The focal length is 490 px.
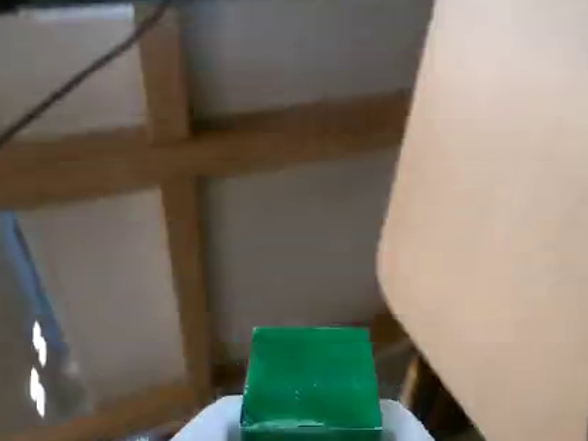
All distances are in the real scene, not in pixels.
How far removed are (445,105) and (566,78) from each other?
0.288 ft

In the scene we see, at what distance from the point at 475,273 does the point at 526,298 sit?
4.2 centimetres

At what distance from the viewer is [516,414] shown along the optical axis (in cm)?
35.4

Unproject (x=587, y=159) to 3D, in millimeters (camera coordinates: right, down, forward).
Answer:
(154, -32, 279)

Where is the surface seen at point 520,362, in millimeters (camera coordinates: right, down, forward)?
(150, 95, 343)

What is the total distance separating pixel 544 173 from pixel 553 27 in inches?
3.10

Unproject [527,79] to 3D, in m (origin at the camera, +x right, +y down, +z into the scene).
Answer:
(0.133, -0.081, 0.302)

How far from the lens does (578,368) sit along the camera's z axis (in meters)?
0.31

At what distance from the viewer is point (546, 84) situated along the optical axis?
0.29 meters

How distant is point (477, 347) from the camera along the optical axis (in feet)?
1.23

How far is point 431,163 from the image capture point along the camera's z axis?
38.4 cm

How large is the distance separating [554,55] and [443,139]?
0.10m

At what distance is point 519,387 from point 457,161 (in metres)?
0.16

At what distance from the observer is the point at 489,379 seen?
370mm

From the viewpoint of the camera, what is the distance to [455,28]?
1.120 ft

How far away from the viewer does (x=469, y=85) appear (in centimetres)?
34.0

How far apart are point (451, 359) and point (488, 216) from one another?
5.00 inches

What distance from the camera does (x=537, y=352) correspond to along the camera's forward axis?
0.33m
